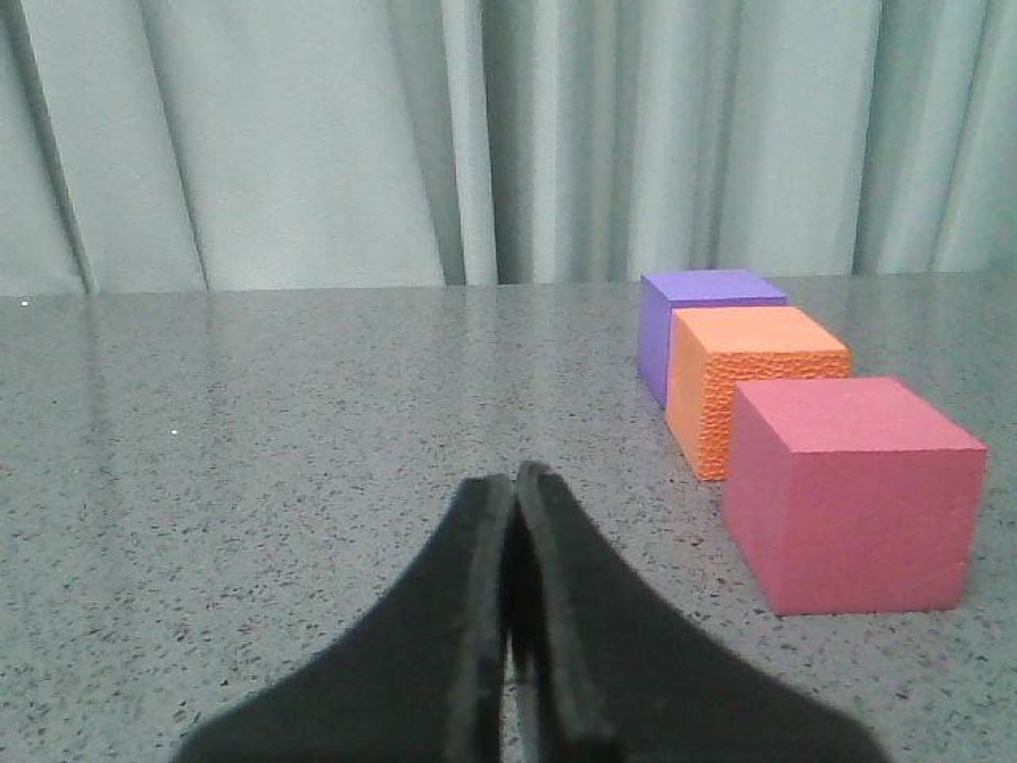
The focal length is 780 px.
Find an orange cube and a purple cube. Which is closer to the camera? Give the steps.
Orange cube: at (722, 345), depth ~ 32.7 cm
Purple cube: at (669, 290), depth ~ 41.5 cm
Depths: 32.7 < 41.5
Closer to the camera: orange cube
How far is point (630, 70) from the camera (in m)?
0.645
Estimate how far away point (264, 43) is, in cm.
60.2
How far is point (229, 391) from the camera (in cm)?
44.4
